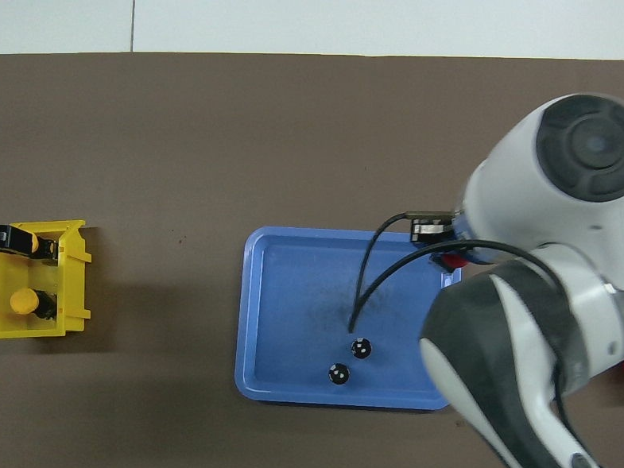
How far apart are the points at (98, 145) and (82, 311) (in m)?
0.27
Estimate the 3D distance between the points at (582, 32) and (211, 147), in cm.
64.4
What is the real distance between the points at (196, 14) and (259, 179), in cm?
30.4
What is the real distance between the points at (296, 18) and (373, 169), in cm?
29.1
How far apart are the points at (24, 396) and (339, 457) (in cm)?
49.6
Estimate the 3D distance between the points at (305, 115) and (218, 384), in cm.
45.3
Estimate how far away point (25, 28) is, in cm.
91.3
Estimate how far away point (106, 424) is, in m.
0.83
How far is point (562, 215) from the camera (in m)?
0.32
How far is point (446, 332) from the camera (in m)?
0.34
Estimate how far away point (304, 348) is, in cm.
84.5
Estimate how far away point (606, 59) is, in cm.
89.6
